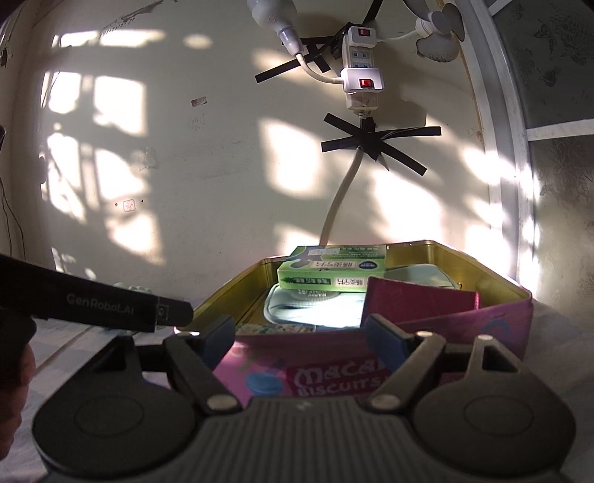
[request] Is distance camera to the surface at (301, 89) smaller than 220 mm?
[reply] no
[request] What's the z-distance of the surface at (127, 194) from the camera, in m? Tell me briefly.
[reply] The estimated depth of the surface at (127, 194) from the camera is 0.526 m.
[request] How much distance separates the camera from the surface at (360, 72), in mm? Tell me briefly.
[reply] The surface at (360, 72) sits 393 mm from the camera.
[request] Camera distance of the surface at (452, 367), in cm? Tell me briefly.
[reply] From the viewpoint of this photo, the surface at (452, 367) is 7.5 cm away.
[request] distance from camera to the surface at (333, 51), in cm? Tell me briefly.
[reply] Measured from the camera, the surface at (333, 51) is 43.0 cm away.
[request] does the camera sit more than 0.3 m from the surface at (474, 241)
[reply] yes
